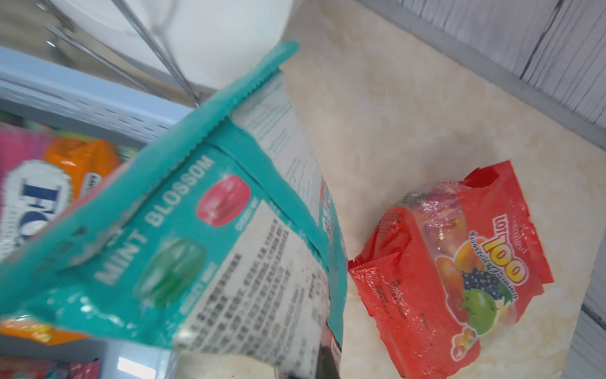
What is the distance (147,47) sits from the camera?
139mm

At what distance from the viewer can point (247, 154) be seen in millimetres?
75

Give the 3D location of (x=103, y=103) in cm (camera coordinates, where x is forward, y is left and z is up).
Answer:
(14.6, 11.1, 4.4)

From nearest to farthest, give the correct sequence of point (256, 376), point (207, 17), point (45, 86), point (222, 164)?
point (222, 164) → point (207, 17) → point (45, 86) → point (256, 376)

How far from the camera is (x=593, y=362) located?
0.28 metres

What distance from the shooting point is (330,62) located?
246 mm

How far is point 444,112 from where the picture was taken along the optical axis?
0.856 ft

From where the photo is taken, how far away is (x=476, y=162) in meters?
0.26

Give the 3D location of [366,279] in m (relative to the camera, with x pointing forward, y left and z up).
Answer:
(0.188, -0.051, -0.068)

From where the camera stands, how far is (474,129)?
26.5 cm

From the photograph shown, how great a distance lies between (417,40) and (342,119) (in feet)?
0.38

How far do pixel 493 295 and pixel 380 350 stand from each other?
0.12 m

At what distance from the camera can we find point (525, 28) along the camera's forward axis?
22.6 cm

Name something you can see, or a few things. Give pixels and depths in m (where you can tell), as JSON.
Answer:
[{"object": "red candy bag", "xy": [452, 276], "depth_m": 0.190}, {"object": "teal candy bag", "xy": [180, 246]}]

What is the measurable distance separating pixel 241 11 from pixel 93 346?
0.26 meters

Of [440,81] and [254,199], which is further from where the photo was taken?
[440,81]

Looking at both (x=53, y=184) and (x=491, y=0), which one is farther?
(x=491, y=0)

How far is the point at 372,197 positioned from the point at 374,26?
0.523ft
